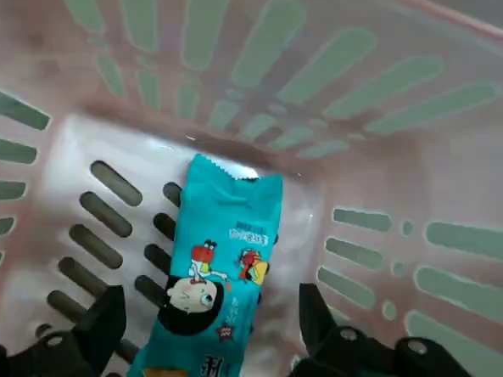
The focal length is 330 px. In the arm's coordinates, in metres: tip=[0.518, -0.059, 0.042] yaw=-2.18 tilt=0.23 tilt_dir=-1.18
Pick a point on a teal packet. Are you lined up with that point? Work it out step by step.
Teal packet: at (215, 267)
Spot straight below the gripper: (214, 289)
Error right in the image ≈ 0.001 m
Error up in the image ≈ 0.011 m
Image right, in the arm's axes = (cos(yaw), sin(yaw)) = (cos(-2.18), sin(-2.18)) = (-0.572, -0.820)
Image up, in the arm's axes = (-sin(yaw), cos(yaw)) = (0.820, -0.572)
Move = error right × image right + error up × image up = 0.001 × (-0.572, -0.820) + 0.011 × (0.820, -0.572) = (0.008, -0.007) m
Target = tip + move = (0.518, -0.059) + (0.008, -0.007) = (0.526, -0.066) m
Distance to move = √(0.008² + (-0.007)²) = 0.011 m
Lined up (within 0.02 m)? 0.011 < 0.02, so yes
